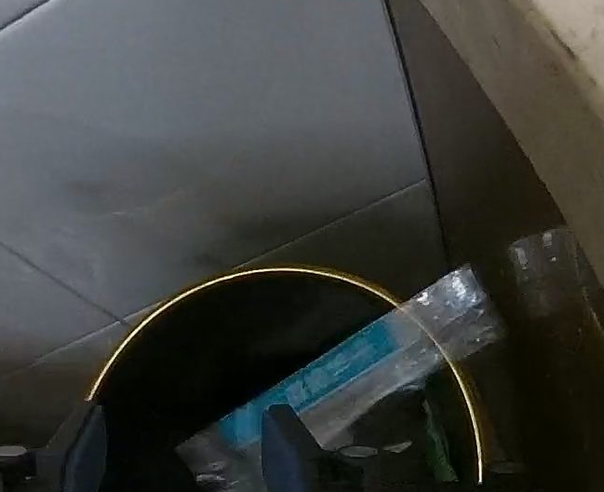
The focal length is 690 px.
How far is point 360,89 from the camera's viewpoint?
33.0 centimetres

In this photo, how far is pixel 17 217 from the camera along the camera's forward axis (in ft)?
1.047

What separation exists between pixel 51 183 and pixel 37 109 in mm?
49

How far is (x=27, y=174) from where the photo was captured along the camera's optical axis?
29.8cm

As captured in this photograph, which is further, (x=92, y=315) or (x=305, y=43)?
(x=92, y=315)

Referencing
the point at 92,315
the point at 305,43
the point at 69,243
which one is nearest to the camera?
the point at 305,43

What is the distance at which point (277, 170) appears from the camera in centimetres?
36.2

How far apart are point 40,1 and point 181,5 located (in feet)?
0.177

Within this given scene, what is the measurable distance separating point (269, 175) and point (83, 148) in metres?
0.104

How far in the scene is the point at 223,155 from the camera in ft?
1.107

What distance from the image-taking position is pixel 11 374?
17.49 inches

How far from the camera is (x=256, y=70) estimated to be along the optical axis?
297 millimetres

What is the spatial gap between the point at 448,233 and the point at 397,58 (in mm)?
170

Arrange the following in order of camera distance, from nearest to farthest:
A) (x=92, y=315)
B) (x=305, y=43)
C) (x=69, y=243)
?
1. (x=305, y=43)
2. (x=69, y=243)
3. (x=92, y=315)

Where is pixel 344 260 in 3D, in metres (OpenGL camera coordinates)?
(0.029, -0.010, -0.469)

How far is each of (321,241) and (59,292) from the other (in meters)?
0.164

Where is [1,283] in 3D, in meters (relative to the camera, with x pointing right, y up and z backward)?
(-0.165, -0.021, -0.358)

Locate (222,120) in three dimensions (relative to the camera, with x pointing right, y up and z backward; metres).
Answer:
(-0.036, 0.058, -0.316)

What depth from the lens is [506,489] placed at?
3.42 inches

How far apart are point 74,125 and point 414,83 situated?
0.160 m

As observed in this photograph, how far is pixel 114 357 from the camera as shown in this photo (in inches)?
14.85
